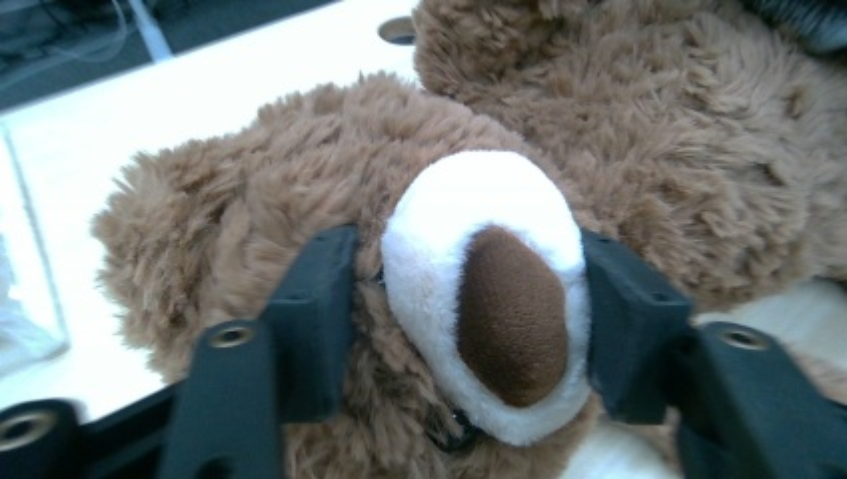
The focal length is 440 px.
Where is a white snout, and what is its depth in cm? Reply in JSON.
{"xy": [488, 290], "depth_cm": 8.4}
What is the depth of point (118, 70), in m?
1.515
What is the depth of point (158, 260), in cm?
10.8
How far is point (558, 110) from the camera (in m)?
0.159
